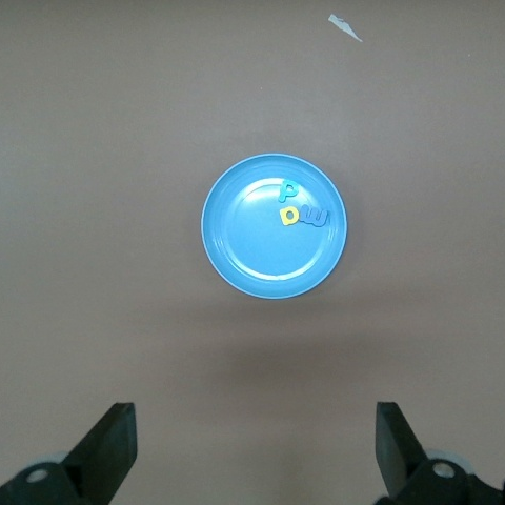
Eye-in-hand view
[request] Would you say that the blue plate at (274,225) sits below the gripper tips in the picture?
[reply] No.
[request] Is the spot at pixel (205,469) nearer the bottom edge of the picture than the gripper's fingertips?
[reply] Yes.
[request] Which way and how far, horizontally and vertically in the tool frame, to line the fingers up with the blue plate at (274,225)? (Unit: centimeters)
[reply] Left: 0.3 centimeters and up: 7.0 centimeters.
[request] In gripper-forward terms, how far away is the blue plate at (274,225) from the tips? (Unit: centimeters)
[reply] 41.4 centimeters.
